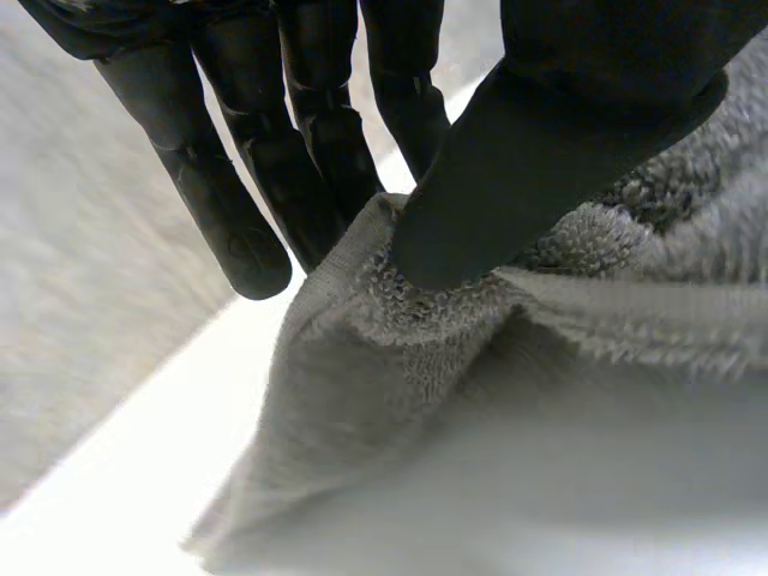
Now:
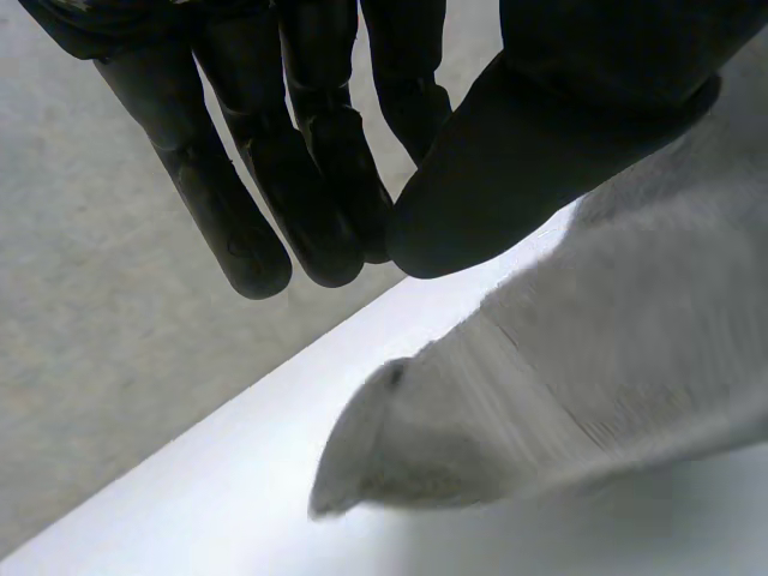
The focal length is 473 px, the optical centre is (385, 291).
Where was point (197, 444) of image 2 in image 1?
[105, 446]
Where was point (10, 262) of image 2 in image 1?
out of view
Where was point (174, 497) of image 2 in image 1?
[77, 518]
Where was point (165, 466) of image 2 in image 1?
[64, 483]
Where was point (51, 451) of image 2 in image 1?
out of view
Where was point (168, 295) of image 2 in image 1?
[27, 266]
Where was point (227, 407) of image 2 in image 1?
[140, 395]
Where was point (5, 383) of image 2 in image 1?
out of view
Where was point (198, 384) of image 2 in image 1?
[95, 374]
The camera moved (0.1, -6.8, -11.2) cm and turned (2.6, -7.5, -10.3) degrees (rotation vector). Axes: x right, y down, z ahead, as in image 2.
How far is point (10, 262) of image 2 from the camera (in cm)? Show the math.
Same point in image 1: out of view, so can't triangulate
Depth by eye ≈ 54.7 cm
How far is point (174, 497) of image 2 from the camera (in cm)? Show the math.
Same point in image 1: (77, 518)
Lens distortion: small
With the camera's turn undone = (77, 518) rotated by (-2.6, 7.5, 10.3) degrees = (119, 476)
Shift in x = 119 − 174 = -55 px
Pixels from centre = 119 − 385 = -266 px
Depth = (focal length × move right − pixels from centre × move ahead) / shift = (473 × 0.1 − (-266) × (-11.2)) / (-55) = (47.3 − 2979.2) / (-55) = -2931.9 / (-55) = 53.3 cm
